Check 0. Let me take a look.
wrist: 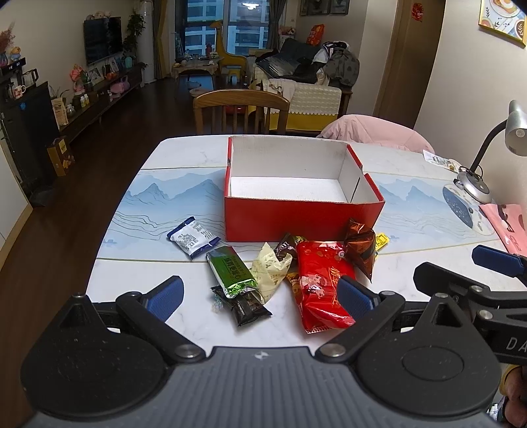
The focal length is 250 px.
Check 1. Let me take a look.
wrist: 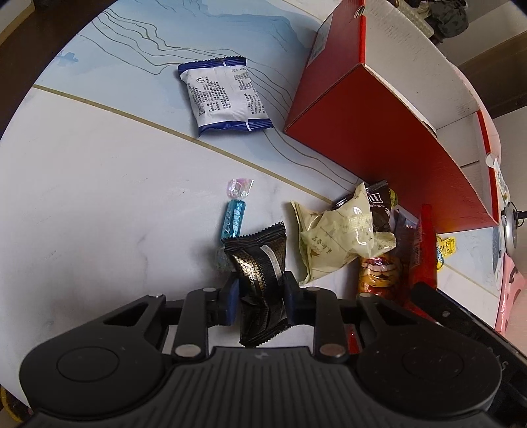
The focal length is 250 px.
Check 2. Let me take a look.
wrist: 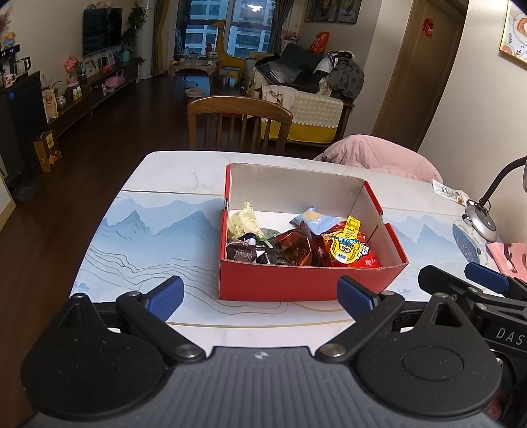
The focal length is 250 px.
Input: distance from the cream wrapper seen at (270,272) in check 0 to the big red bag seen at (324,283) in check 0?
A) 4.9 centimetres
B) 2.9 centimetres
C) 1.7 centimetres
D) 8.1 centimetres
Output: D
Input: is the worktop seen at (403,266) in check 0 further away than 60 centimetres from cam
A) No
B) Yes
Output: A
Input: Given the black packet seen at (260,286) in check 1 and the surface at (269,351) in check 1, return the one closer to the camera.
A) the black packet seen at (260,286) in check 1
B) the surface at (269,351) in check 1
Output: B
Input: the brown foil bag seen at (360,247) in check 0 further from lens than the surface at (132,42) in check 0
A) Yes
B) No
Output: B
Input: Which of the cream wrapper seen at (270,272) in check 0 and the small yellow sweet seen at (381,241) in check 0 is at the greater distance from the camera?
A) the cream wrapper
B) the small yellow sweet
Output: B
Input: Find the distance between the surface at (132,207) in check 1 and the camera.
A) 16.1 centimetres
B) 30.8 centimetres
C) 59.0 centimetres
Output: A
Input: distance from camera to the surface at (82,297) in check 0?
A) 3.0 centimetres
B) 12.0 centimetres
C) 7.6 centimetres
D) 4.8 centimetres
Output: C
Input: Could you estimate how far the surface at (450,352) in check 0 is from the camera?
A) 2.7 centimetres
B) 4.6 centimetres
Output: B
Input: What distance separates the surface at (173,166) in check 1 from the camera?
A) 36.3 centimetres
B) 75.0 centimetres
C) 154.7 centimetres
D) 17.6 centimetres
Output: D
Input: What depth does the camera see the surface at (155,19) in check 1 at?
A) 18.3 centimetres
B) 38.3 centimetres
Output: A
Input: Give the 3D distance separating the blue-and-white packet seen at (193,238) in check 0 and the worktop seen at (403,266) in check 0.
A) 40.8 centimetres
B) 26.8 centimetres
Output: A
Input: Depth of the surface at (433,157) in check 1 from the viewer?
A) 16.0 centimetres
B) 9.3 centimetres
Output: A
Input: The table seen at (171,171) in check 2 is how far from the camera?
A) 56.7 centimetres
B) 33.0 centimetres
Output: A
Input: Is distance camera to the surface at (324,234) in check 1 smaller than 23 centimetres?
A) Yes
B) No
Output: A
